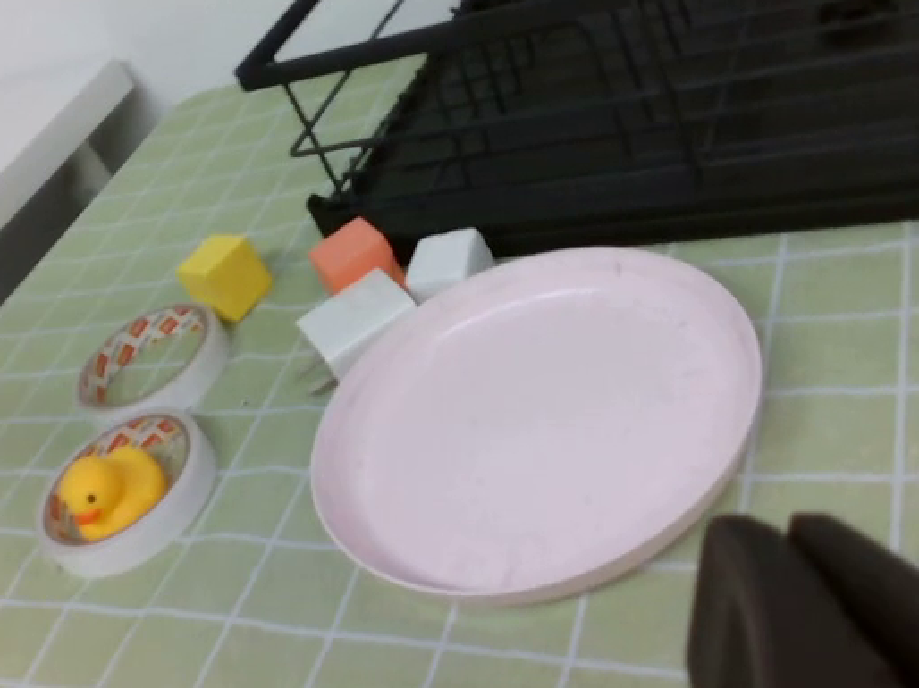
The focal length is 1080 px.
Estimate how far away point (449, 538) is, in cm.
42.8
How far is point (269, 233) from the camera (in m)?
0.65
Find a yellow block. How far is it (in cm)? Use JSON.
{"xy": [226, 276], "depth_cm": 59.6}
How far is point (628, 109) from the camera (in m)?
0.55
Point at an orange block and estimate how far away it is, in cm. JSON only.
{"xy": [356, 249], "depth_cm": 54.0}
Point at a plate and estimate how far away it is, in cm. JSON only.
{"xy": [551, 419], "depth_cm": 45.0}
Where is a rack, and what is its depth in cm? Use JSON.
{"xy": [678, 58], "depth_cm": 57.5}
